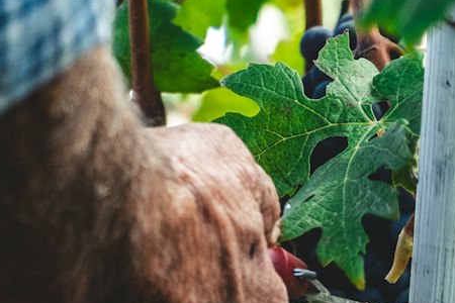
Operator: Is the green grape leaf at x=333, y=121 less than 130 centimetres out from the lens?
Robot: yes
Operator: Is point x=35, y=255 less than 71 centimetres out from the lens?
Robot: yes
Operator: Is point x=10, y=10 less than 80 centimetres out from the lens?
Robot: yes
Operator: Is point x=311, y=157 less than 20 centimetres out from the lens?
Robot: no
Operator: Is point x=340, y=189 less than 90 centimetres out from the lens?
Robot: yes
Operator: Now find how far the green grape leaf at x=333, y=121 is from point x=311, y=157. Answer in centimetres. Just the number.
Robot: 1.6
